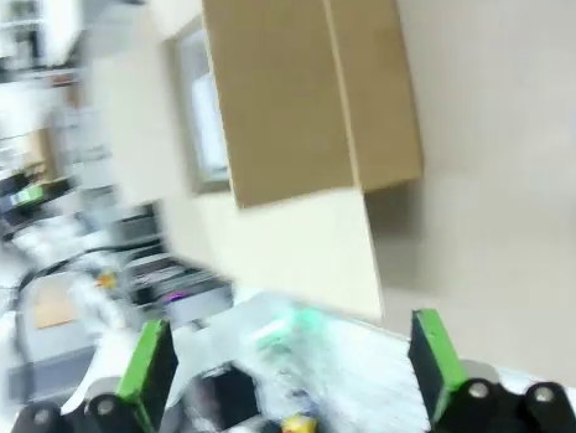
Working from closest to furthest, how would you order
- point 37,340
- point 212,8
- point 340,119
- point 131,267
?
1. point 212,8
2. point 340,119
3. point 131,267
4. point 37,340

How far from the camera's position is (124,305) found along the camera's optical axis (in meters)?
2.32

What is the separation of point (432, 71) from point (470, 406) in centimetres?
37.8

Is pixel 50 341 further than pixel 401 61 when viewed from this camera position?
Yes

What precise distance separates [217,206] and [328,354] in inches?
16.90

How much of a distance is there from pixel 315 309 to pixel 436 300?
1.436 ft

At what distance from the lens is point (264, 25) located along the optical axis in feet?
1.05

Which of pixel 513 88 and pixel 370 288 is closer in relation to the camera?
pixel 513 88

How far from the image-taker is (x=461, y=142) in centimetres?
40.3

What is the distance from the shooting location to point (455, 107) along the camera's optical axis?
39.9 centimetres

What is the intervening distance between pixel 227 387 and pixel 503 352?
6.462 ft

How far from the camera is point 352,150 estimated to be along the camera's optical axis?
0.38m

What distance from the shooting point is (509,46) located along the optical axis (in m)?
0.34

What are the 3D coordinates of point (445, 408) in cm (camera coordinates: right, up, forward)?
(3.8, -4.6, 9.6)

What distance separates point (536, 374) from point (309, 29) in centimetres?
38.7

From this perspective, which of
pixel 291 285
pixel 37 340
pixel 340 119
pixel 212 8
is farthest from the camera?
pixel 37 340

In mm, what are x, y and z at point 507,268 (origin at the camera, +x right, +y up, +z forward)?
(209, -51, 391)

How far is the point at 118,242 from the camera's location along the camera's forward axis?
219.8 cm

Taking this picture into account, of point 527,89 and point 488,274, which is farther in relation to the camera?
point 488,274

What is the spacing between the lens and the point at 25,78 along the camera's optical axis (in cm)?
434.7

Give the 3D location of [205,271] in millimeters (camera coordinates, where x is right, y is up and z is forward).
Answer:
(-483, -321, 2577)

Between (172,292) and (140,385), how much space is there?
2.45 metres

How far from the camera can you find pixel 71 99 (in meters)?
4.62
